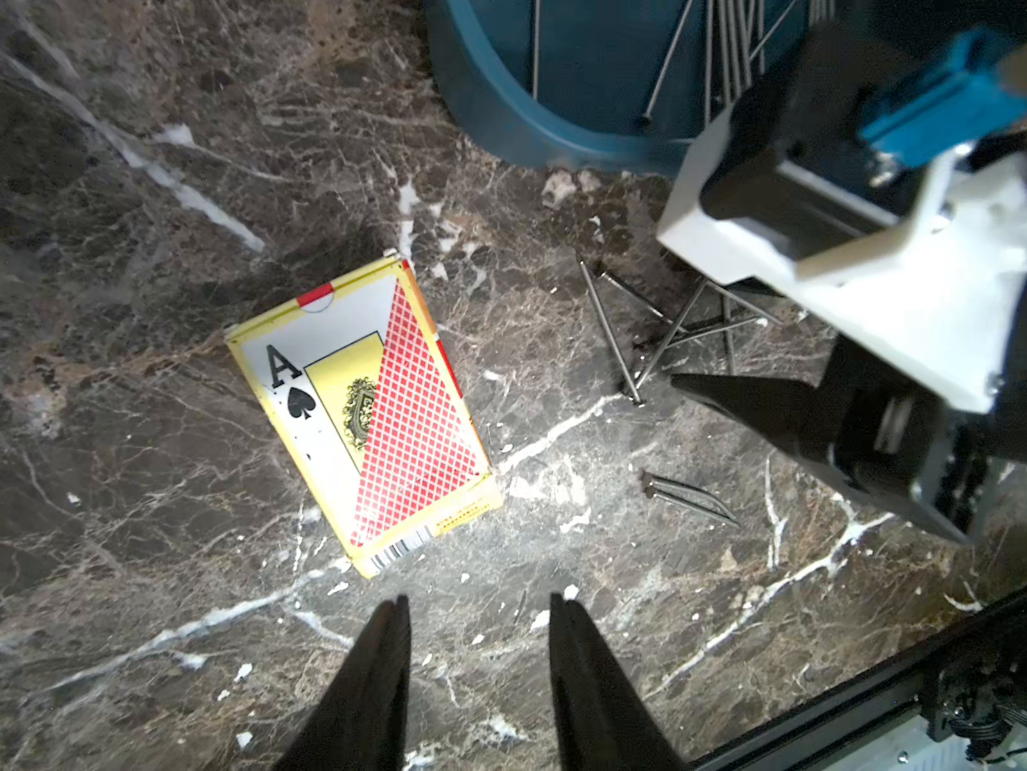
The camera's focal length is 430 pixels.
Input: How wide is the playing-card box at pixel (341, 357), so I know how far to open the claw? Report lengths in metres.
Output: 0.065
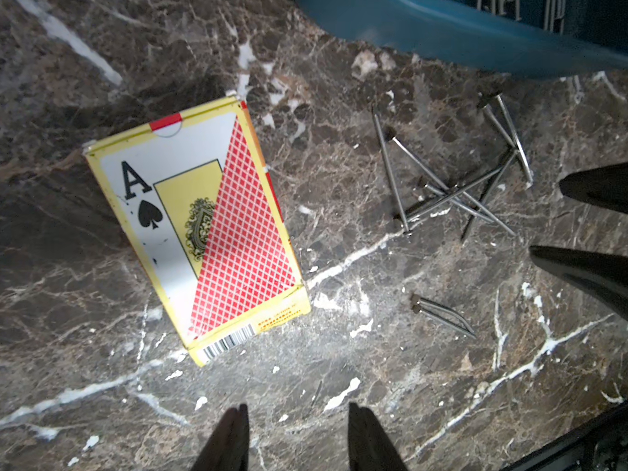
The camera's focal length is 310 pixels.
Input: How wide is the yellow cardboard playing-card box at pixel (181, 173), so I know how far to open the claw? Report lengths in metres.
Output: 0.065
